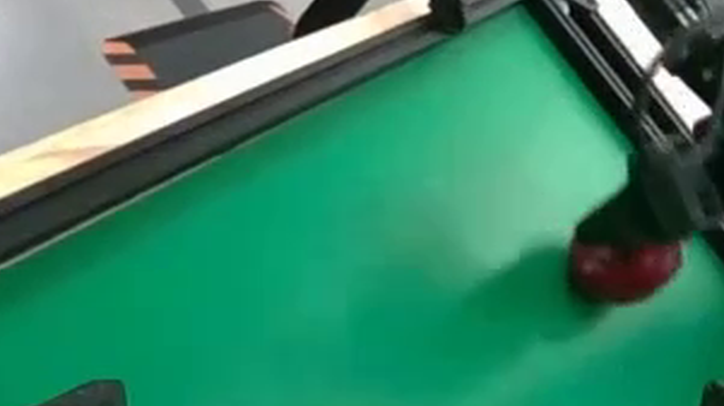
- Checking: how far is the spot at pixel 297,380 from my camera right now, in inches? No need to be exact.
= 15
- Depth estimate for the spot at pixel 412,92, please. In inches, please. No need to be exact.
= 21
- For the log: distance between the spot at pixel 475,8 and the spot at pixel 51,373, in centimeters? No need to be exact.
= 43
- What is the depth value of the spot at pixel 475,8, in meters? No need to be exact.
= 0.62
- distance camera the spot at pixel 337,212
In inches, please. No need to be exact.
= 18
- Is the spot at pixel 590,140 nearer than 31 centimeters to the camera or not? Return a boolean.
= false
